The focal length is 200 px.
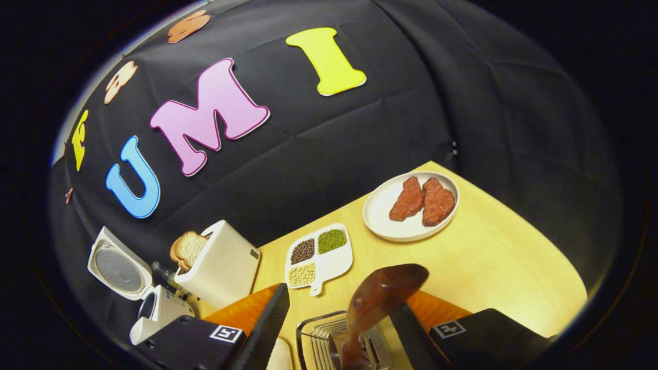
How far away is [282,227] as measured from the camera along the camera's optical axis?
0.637 metres

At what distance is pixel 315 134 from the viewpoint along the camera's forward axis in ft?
1.792

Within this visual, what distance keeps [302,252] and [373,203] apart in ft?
0.669

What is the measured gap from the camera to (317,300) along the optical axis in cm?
27.4

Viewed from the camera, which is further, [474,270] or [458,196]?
[458,196]

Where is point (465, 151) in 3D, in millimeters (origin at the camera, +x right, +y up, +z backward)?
(541, 166, -615)

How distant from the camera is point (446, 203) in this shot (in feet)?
0.973

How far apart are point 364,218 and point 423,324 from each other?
0.310 meters

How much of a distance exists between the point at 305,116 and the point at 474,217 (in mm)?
500

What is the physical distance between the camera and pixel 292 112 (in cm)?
51.1

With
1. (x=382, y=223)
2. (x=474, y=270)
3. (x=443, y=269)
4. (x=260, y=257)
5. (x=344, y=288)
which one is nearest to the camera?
(x=474, y=270)

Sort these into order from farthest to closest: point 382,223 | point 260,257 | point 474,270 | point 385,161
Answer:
1. point 385,161
2. point 260,257
3. point 382,223
4. point 474,270

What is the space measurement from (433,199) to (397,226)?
93mm

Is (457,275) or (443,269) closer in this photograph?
(457,275)

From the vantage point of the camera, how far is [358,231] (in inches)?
15.38

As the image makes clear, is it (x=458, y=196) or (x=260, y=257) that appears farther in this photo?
(x=260, y=257)

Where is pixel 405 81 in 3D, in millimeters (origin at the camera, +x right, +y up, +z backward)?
(251, 403, -524)

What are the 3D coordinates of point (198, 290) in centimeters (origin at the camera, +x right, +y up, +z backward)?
(-28.4, -24.3, -27.7)

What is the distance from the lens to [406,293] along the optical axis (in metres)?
0.072

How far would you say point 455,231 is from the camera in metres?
0.258

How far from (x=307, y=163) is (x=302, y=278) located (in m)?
0.372

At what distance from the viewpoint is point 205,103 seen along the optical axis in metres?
0.443

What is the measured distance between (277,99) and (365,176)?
1.282ft
